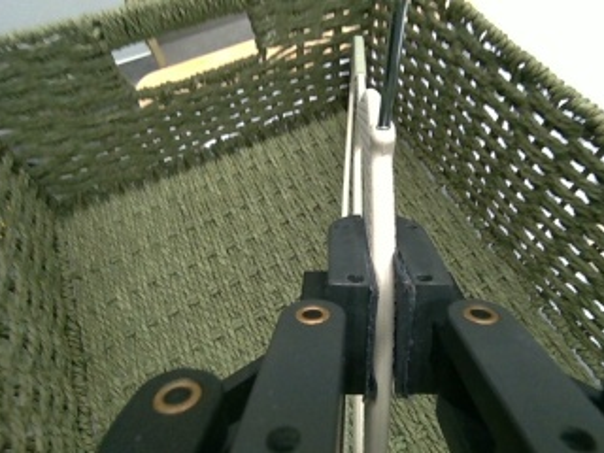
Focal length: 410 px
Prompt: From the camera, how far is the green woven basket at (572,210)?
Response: 179 millimetres

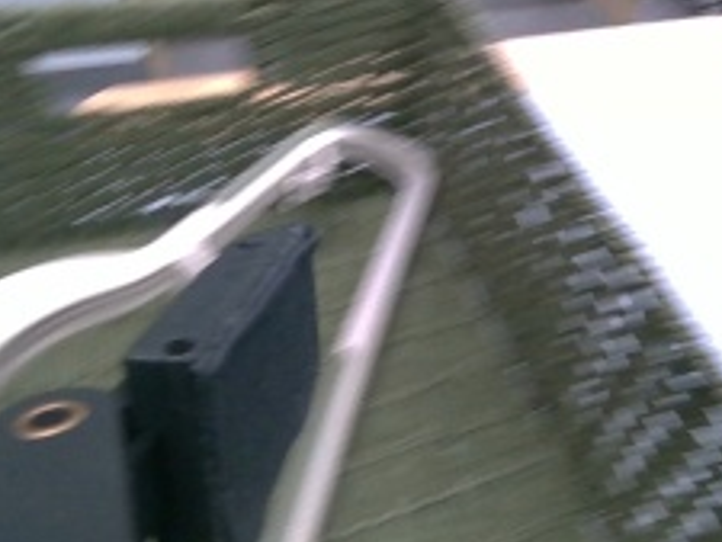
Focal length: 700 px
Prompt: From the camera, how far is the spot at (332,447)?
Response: 273 millimetres

